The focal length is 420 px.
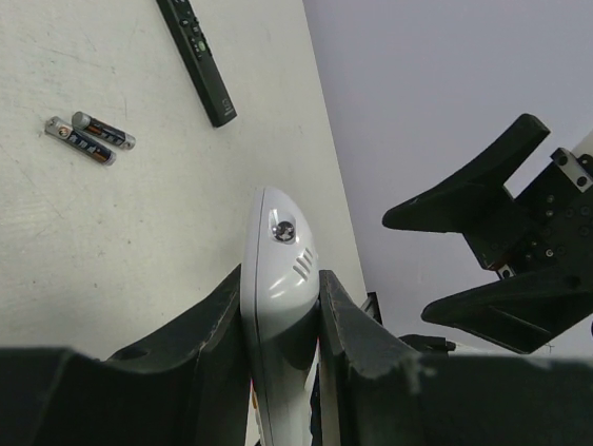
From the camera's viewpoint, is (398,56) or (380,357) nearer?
(380,357)

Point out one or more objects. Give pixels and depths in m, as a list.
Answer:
- slim black remote (190, 34): 0.368 m

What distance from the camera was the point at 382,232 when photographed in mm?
825

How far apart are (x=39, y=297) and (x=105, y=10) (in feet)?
0.68

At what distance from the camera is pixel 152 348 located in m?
0.08

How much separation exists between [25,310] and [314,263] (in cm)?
16.3

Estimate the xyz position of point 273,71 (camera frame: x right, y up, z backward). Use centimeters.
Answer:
(-3.2, 21.1, -57.7)

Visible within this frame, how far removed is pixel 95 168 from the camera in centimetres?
25.7

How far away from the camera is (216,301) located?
0.11 m

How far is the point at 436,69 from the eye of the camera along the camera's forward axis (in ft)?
2.50

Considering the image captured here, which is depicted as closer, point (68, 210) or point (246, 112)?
point (68, 210)

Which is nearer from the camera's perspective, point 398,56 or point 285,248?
point 285,248

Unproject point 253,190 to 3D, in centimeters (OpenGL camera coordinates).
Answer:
(-4.7, 3.5, -45.0)

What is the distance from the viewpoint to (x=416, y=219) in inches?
11.72

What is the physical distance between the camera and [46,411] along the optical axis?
3.3 centimetres

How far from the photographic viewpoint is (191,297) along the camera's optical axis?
1.043 ft

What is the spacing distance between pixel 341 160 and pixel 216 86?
0.48 m

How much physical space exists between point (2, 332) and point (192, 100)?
249 millimetres
